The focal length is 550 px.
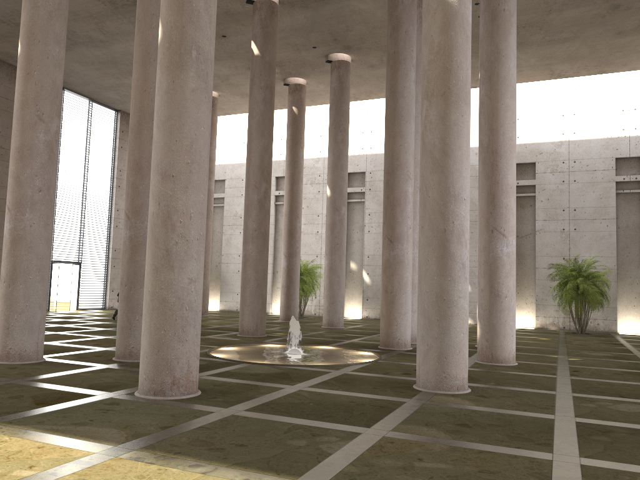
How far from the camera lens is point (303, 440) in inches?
218

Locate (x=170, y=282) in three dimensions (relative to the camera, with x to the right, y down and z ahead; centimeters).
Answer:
(-199, 57, 741)

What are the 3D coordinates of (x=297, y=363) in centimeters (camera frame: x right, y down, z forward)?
(-45, 245, 1102)

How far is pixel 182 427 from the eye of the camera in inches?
232

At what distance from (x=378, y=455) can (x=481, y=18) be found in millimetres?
10856

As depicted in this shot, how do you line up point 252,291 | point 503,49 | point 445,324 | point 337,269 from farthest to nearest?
point 337,269, point 252,291, point 503,49, point 445,324

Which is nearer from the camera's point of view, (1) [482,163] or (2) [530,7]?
(1) [482,163]

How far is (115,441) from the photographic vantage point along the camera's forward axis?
17.4 feet

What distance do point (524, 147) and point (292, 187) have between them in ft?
34.9

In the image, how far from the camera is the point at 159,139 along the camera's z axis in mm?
7638

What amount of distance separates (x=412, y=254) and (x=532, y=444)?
29.5ft

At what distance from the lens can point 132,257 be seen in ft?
35.1

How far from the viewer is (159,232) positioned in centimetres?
749

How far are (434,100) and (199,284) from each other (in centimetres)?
462

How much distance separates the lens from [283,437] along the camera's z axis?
5.65m

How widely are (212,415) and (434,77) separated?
6.04 metres

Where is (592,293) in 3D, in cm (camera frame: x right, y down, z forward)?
(1046, 205, 2129)

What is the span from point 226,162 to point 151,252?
24.4 meters

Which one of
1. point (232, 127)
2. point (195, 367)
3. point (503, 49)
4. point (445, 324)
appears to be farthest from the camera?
point (232, 127)

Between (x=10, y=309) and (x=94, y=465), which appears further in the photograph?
(x=10, y=309)

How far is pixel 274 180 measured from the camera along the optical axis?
29994mm

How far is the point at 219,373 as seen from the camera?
373 inches

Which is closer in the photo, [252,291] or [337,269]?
[252,291]
